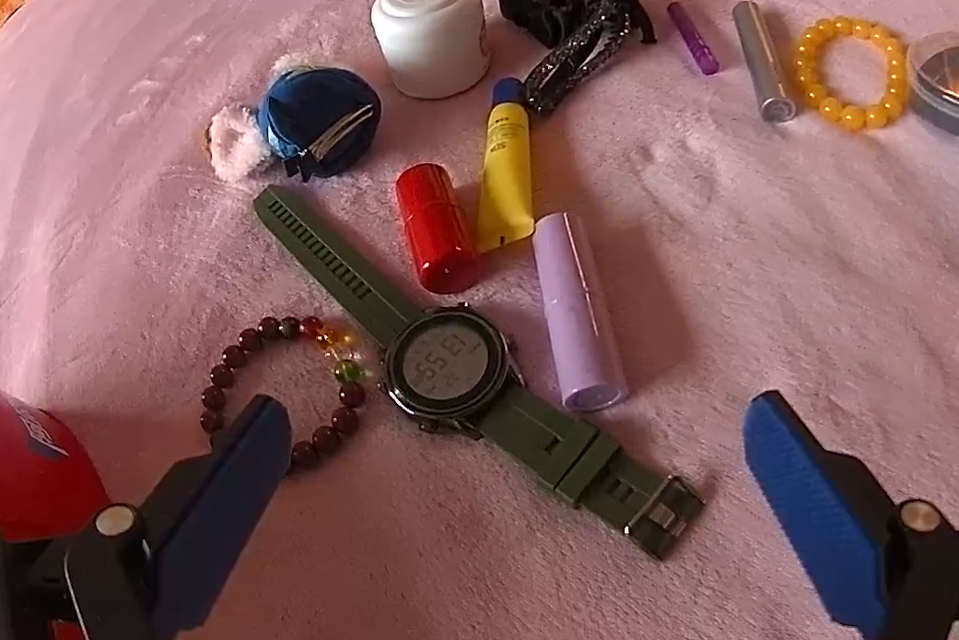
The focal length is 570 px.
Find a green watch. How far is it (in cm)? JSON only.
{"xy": [446, 361], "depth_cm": 19.6}
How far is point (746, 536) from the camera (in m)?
0.141
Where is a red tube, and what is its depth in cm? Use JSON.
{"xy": [440, 244], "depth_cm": 21.1}
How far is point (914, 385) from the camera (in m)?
0.152
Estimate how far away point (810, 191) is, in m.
0.213
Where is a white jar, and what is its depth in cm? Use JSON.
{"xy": [430, 16], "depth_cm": 26.3}
